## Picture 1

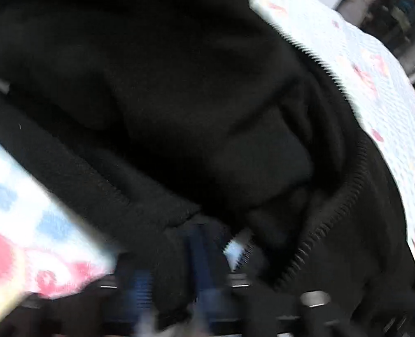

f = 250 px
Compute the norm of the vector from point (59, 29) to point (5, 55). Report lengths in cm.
3.8cm
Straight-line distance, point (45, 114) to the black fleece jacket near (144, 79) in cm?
6.7cm
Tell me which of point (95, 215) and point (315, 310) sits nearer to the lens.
point (315, 310)
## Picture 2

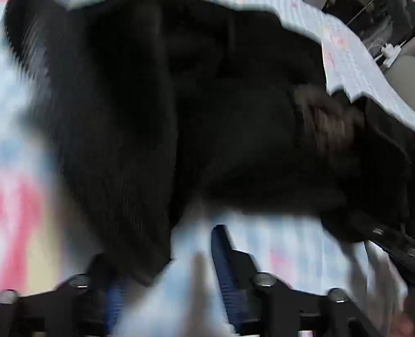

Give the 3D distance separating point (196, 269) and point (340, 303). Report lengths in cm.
9.6cm
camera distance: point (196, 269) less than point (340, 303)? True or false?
false
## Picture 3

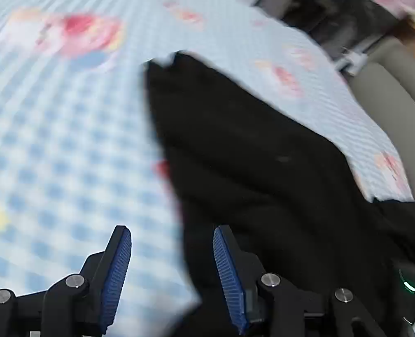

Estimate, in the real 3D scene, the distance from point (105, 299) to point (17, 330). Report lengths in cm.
3.2cm
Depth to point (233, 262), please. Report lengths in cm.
9.0cm
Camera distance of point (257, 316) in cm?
6.7cm
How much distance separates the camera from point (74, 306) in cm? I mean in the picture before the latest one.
6.1cm
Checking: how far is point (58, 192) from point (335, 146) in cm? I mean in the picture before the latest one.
19.3cm
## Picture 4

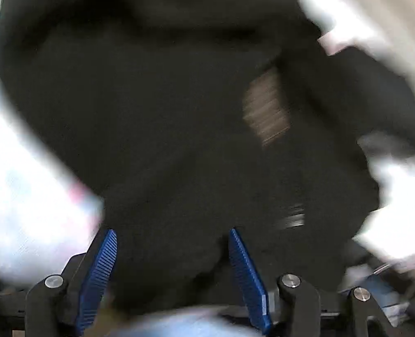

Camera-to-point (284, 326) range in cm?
6.3cm
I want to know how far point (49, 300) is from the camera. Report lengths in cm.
5.7cm
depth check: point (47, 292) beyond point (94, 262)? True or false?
false
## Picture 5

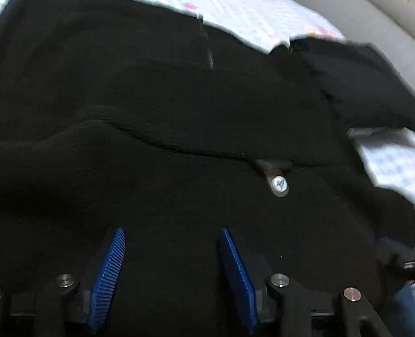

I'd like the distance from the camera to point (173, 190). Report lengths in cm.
14.9cm
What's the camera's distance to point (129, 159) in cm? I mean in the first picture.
12.7cm
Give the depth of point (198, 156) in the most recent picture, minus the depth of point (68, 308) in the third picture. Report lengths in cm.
11.0cm
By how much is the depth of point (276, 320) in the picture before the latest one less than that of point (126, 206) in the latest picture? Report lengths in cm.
6.9cm
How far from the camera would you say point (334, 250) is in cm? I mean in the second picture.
21.4cm
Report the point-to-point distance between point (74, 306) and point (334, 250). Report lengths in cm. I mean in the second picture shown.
22.7cm
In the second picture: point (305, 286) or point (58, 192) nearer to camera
point (58, 192)
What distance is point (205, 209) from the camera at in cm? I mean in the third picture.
24.9cm
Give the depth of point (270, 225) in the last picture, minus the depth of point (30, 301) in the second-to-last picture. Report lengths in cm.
10.7cm
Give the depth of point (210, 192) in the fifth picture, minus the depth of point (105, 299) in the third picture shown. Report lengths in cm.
8.8cm
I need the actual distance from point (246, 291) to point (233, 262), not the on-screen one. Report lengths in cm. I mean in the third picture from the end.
1.6cm
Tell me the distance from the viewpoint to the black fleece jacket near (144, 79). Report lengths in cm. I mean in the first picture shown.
10.7cm
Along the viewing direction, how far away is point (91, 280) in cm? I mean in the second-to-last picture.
7.5cm
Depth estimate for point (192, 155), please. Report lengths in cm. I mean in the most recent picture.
16.6cm
